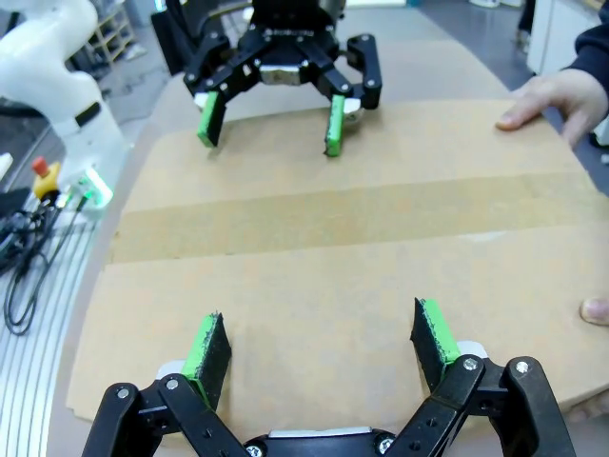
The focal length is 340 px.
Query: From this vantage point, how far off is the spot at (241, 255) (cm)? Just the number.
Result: 18.0
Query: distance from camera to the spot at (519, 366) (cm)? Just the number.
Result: 8.3
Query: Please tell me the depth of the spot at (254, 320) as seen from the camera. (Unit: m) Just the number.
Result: 0.155
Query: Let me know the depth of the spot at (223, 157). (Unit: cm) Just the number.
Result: 24.1
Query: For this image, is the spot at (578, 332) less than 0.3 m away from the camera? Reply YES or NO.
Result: YES
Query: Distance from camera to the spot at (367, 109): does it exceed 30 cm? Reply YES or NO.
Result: NO
